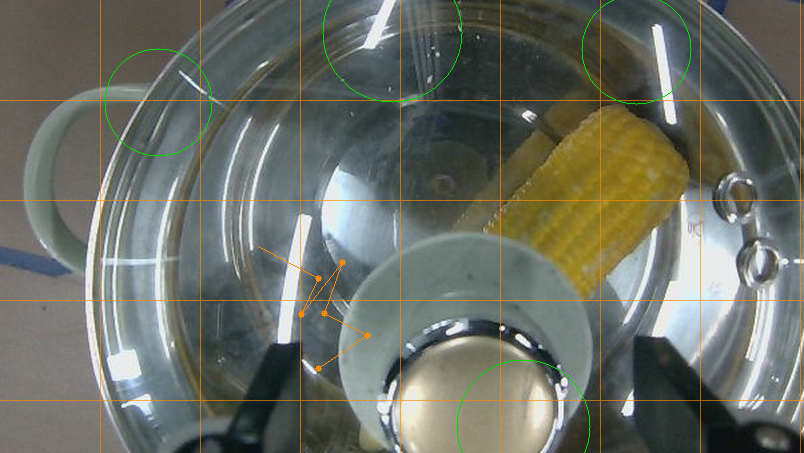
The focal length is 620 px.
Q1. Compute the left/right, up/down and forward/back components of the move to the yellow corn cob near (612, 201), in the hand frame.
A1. Getting the fingertips onto the yellow corn cob near (612, 201) requires moving 6.2 cm right, 2.4 cm up and 8.1 cm forward.

